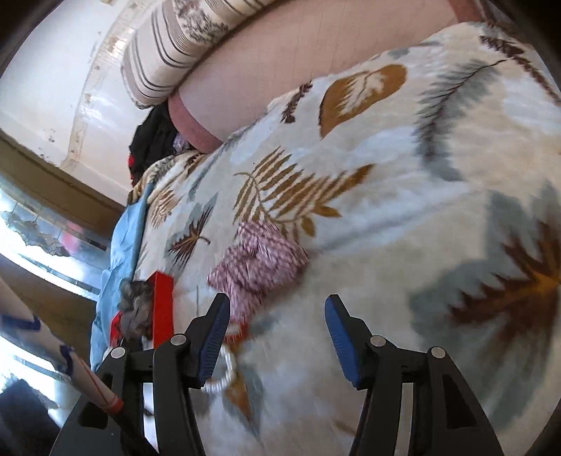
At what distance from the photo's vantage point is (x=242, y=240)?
6.65 inches

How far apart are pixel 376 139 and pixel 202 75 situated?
0.394 meters

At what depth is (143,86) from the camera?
0.309 meters

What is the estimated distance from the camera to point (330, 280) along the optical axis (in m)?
0.147

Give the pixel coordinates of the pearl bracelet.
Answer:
(224, 371)

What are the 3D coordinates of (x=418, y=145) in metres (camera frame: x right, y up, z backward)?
(0.116, 0.080, -0.136)

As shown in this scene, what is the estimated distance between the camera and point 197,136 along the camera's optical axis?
45.9cm

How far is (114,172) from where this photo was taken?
36.45 inches

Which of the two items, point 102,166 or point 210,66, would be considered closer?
point 210,66

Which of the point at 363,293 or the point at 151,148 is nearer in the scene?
the point at 363,293

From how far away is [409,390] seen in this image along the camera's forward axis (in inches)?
3.25

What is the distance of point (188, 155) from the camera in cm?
51.3

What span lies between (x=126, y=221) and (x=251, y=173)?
601mm

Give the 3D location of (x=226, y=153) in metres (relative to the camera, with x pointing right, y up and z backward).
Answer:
(-0.093, 0.163, -0.365)

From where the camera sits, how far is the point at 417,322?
0.099m

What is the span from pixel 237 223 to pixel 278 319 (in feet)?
0.409

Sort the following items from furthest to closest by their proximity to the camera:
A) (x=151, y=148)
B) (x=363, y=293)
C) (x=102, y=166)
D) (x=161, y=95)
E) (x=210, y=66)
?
1. (x=102, y=166)
2. (x=151, y=148)
3. (x=161, y=95)
4. (x=210, y=66)
5. (x=363, y=293)
